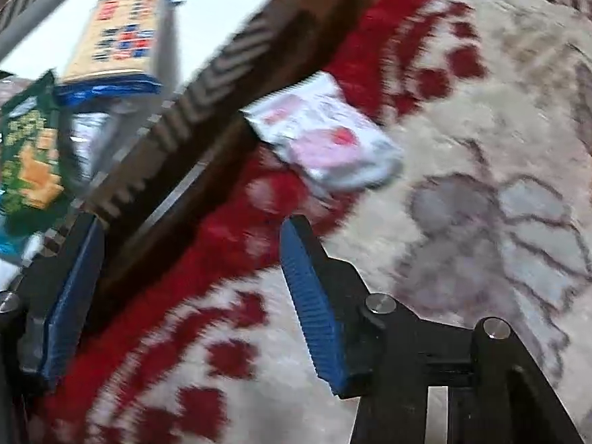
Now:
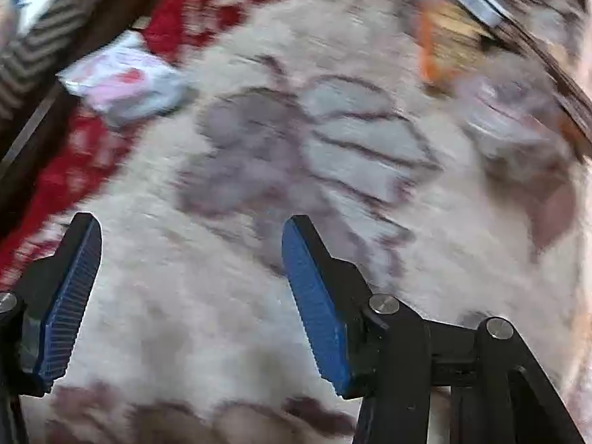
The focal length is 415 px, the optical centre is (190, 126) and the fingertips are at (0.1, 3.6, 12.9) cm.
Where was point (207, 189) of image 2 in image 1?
[421, 283]
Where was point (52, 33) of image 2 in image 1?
[239, 59]
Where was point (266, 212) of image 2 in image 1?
[474, 314]
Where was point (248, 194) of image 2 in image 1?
[460, 294]
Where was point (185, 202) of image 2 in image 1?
[399, 294]
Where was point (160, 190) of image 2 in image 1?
[372, 277]
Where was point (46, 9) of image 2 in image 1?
[240, 29]
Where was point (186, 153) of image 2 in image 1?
[401, 239]
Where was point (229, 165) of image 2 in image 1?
[439, 258]
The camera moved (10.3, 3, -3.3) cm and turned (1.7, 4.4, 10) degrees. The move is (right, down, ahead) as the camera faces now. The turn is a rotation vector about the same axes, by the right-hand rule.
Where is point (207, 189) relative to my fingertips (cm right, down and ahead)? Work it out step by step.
Same point in image 1: (421, 283)
Lens distortion: too large to triangulate
Depth by eye ~ 20.6 cm
Right of the camera = (x - centre x) * depth / focal length = (207 - 190) * 20.6 / 415 = 0.8 cm
Down from the camera = (y - centre y) * depth / focal length = (189 - 126) * 20.6 / 415 = 3.1 cm
Offset = (right, down, depth) - fingertips = (0.8, 3.1, 20.6) - (0.1, 3.6, 12.9) = (0.7, -0.5, 7.7) cm
Between the fingers? no
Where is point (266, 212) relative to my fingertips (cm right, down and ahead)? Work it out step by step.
Same point in image 1: (474, 314)
Lens distortion: too large to triangulate
Depth by eye ~ 19.0 cm
Right of the camera = (x - centre x) * depth / focal length = (266 - 190) * 19.0 / 415 = 3.5 cm
Down from the camera = (y - centre y) * depth / focal length = (212 - 126) * 19.0 / 415 = 3.9 cm
Offset = (right, down, depth) - fingertips = (3.5, 3.9, 19.0) - (0.1, 3.6, 12.9) = (3.4, 0.3, 6.1) cm
Between the fingers? no
